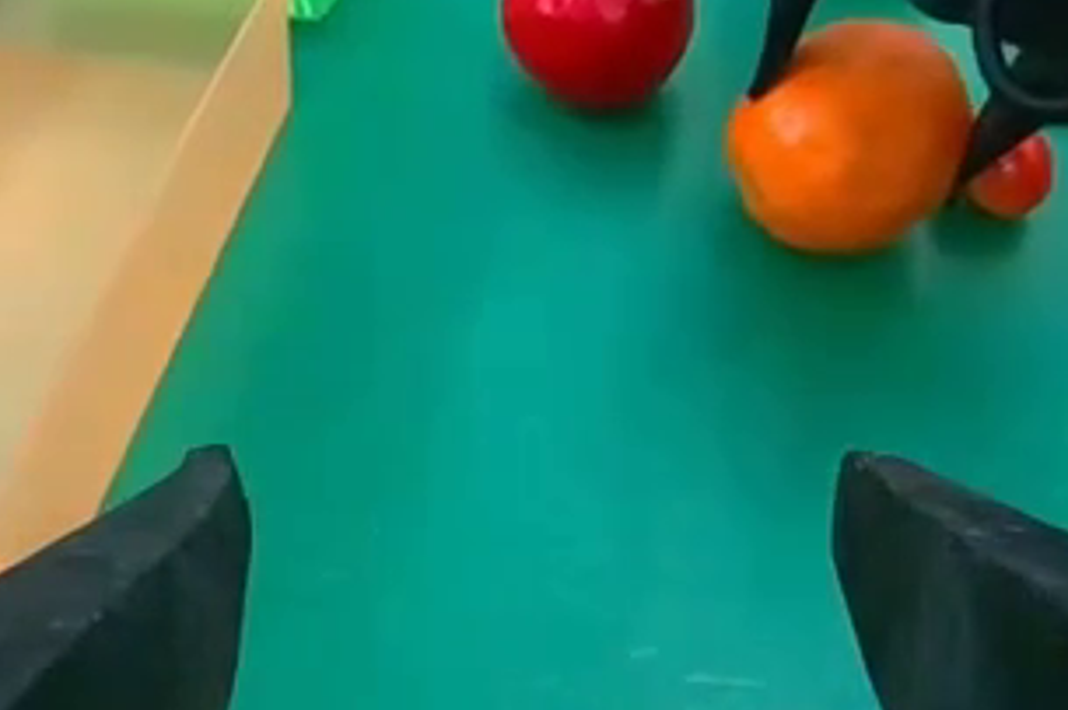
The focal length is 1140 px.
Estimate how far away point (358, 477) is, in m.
0.349
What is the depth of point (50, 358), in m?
0.383
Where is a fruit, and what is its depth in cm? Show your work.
Pixel: (849, 138)
Edge pixels: (765, 229), (943, 51)
Size in pixels = sqrt((943 - 765)^2 + (229 - 51)^2) = 252 px
Actual size: about 7.7 cm
Distance from the camera = focal length * actual size / size in pixels = 1140 * 7.7 / 252 = 34.8 cm
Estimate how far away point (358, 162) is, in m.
0.426
